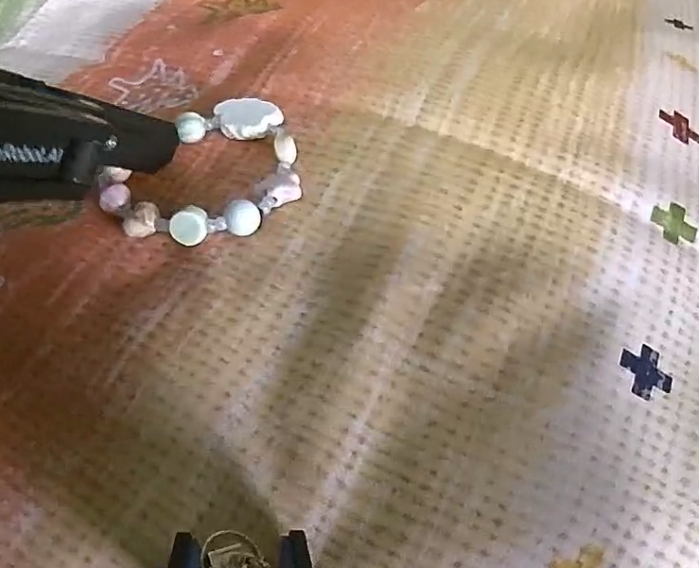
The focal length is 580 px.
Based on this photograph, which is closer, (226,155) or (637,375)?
(637,375)

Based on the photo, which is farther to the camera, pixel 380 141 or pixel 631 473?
pixel 380 141

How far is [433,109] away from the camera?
0.192 metres

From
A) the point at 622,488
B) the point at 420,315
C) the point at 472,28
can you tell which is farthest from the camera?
the point at 472,28

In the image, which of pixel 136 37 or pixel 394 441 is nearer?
pixel 394 441

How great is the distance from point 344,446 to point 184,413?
3.8cm

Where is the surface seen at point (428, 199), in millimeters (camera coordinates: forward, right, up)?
(168, 23, 25)

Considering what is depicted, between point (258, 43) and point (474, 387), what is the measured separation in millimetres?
163

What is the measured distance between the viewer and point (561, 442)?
0.415 feet

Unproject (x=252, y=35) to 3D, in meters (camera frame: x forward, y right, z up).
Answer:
(0.226, -0.036, 0.106)

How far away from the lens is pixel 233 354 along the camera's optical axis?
139 mm

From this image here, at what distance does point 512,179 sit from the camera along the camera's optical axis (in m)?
0.174

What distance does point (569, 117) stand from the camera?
19.3 centimetres

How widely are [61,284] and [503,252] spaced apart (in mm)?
124

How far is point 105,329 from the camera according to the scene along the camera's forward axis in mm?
144

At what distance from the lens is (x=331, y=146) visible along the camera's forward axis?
182 millimetres

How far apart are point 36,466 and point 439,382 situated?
0.100m

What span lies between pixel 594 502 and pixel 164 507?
0.099 metres

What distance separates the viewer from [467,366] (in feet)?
0.453

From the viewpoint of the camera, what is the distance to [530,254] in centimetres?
15.7

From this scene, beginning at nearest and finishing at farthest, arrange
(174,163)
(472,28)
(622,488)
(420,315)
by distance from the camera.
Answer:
1. (622,488)
2. (420,315)
3. (174,163)
4. (472,28)

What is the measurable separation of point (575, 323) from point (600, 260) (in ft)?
0.080

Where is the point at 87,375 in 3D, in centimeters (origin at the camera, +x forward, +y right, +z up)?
(13.6, -6.6, -2.2)
